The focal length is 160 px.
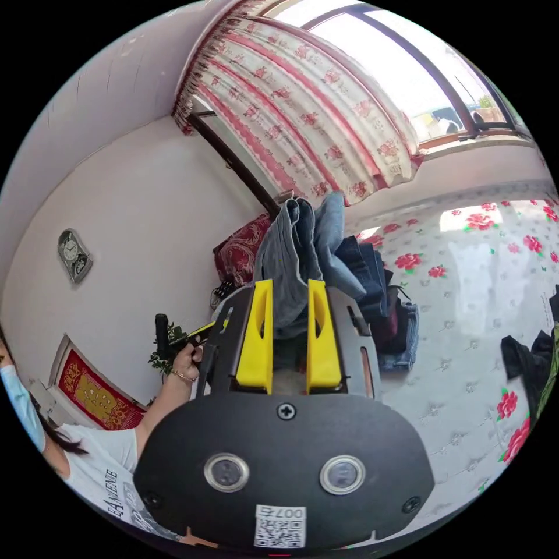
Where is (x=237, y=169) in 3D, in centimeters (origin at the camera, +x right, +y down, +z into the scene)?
(-34.4, -89.9, 106.5)

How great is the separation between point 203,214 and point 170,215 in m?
0.324

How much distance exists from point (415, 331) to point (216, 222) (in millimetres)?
1693

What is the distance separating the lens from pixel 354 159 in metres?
0.835

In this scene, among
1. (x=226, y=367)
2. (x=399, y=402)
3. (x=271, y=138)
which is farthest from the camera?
(x=271, y=138)

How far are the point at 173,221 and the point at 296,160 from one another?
1175mm

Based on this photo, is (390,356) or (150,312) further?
(150,312)

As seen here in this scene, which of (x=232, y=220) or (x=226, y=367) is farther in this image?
(x=232, y=220)

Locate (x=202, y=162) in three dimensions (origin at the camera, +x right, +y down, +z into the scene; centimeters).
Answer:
(-86.1, -133.8, 136.2)

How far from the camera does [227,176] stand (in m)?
1.523

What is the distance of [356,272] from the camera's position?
1.369 feet

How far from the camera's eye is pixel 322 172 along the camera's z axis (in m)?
0.987

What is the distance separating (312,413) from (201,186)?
1892 millimetres

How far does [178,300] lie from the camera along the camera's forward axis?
1.275 m

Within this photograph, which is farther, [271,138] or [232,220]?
[232,220]

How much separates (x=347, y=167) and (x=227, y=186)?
123.7 centimetres

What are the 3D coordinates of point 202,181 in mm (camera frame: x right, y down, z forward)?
(-814, -1076, 1385)

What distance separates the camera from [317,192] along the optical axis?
3.586ft

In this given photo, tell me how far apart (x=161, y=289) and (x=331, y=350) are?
5.089ft

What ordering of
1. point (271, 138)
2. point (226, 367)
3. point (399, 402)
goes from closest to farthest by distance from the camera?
point (226, 367)
point (399, 402)
point (271, 138)

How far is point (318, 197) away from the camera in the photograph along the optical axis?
1.101 metres

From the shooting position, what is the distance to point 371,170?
847 millimetres

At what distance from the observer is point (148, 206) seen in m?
1.108
